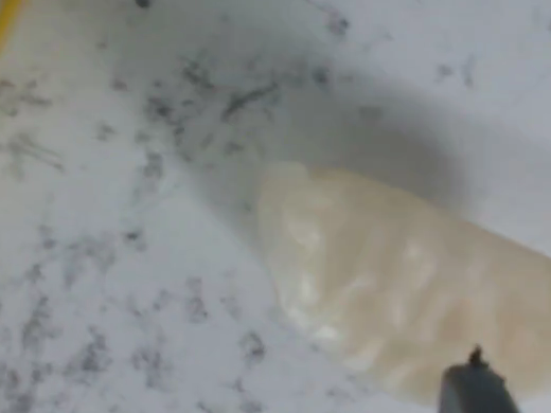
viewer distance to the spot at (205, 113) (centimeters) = 16
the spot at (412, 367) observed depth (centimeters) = 15
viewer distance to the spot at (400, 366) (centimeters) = 15
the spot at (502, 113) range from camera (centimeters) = 17
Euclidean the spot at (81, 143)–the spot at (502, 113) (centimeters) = 7
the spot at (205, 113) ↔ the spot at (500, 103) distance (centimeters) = 5
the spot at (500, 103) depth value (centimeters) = 17
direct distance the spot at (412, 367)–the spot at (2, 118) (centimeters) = 8
